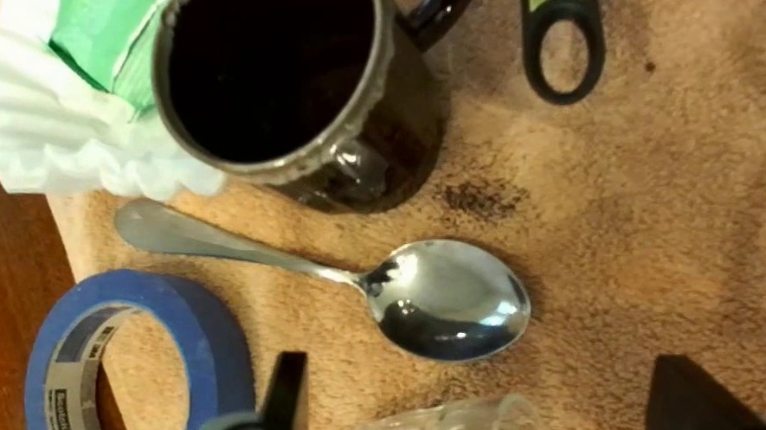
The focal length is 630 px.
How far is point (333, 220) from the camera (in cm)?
26.1
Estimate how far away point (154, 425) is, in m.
0.286
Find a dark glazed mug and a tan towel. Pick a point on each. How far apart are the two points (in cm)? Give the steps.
Dark glazed mug: at (295, 82), depth ≈ 22.7 cm
Tan towel: at (684, 203), depth ≈ 20.9 cm
Offset across the image ≈ 13.8 cm
Depth offset = 22.7 − 20.9 = 1.8 cm
Straight-line distance = √(offset across the image² + depth offset²) = √(13.8² + 1.8²) = 13.9 cm
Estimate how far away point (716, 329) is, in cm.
20.1
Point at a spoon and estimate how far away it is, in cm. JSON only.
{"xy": [445, 294], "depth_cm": 22.2}
